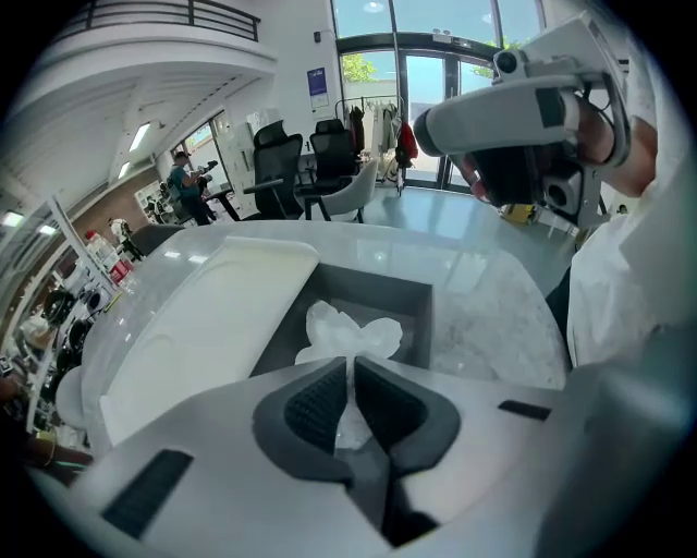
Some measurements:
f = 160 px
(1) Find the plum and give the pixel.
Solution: I can't find the plum in this picture.
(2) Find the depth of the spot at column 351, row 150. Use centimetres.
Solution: 169 centimeters
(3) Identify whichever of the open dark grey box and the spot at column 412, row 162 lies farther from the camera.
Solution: The spot at column 412, row 162
